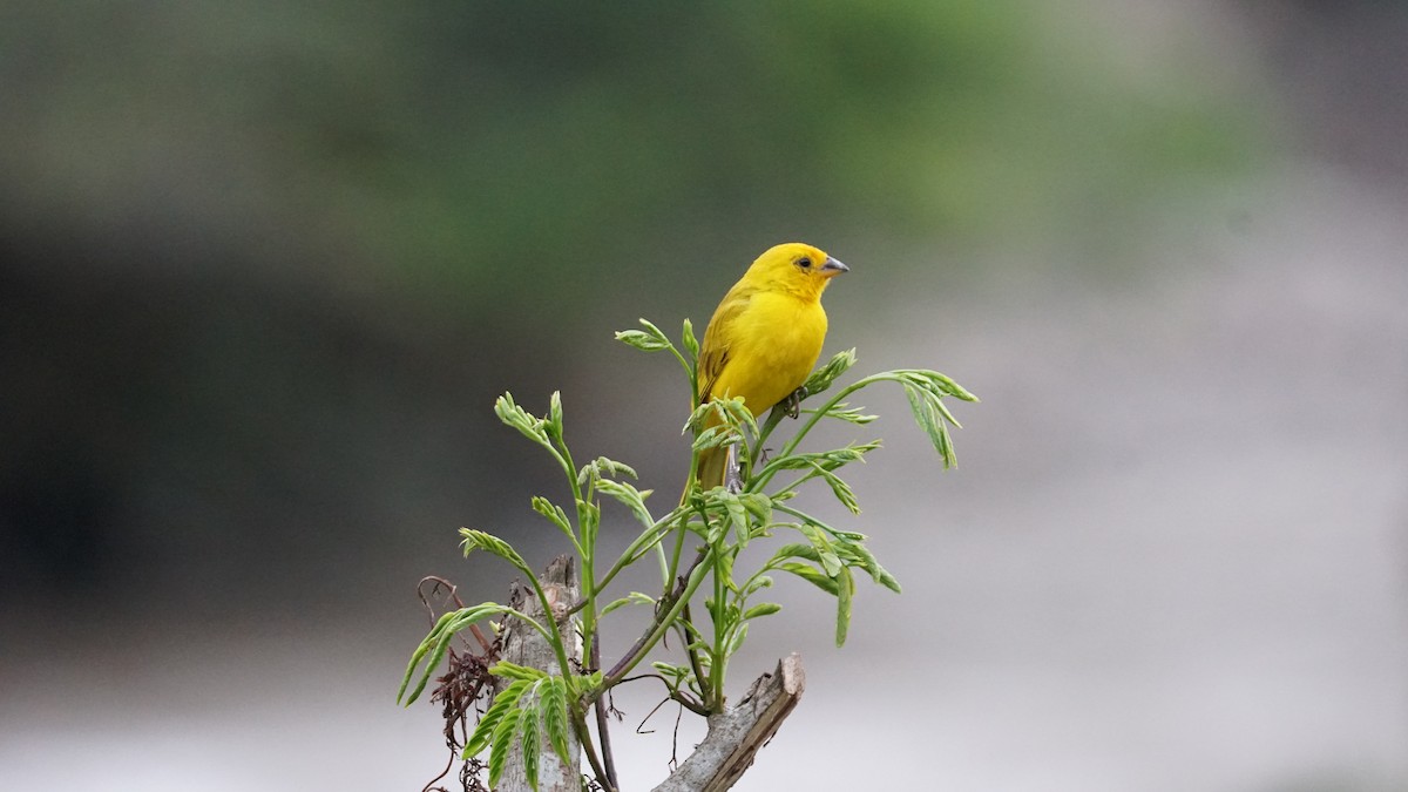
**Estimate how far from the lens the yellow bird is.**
0.870 meters.

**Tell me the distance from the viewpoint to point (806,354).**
0.880 meters.

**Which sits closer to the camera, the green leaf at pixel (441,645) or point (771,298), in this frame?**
The green leaf at pixel (441,645).

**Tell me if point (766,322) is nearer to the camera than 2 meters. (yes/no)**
Yes.

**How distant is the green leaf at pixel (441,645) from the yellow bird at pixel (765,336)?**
0.210 meters.

